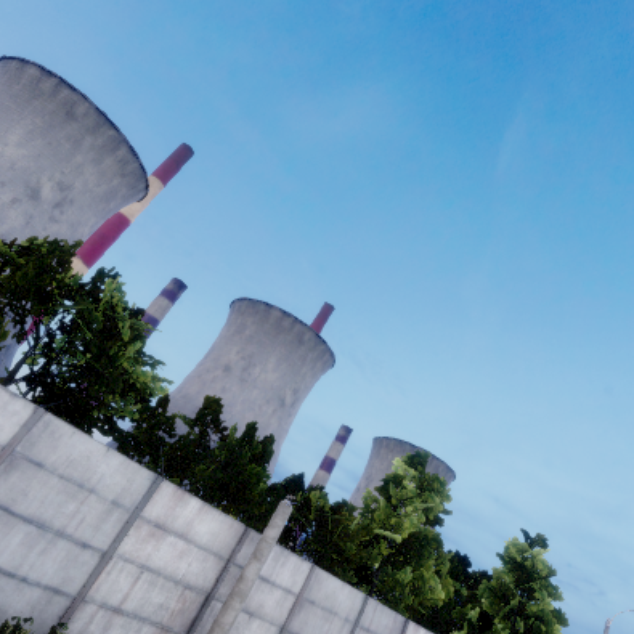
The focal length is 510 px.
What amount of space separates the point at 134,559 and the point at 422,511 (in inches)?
552

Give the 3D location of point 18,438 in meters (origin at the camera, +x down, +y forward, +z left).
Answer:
(2.45, 10.98, 5.68)

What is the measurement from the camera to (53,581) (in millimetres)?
11291

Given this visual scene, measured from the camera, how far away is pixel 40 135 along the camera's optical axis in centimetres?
7489

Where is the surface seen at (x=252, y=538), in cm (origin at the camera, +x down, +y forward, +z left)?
(611, 1420, 163)

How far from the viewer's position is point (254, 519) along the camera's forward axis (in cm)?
1940

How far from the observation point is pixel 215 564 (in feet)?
44.3

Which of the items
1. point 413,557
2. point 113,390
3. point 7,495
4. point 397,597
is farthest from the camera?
point 413,557

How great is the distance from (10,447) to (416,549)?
16663mm

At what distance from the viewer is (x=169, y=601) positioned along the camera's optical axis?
12.7 metres

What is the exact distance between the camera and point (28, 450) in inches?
439

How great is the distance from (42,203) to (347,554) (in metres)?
70.1

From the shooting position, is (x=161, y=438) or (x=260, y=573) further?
(x=161, y=438)

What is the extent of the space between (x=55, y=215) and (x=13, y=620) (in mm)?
74291

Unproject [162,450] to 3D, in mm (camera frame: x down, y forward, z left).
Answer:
(4594, 18207, 5009)

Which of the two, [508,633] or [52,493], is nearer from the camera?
[52,493]

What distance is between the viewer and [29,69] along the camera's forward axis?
76.9 metres

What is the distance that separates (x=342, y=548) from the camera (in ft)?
64.2

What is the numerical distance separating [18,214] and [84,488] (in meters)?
70.4

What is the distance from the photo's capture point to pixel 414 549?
21599 millimetres

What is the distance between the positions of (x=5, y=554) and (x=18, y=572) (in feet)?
1.51

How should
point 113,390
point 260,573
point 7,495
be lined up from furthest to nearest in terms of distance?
point 113,390 > point 260,573 > point 7,495

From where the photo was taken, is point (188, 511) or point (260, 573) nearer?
point (188, 511)
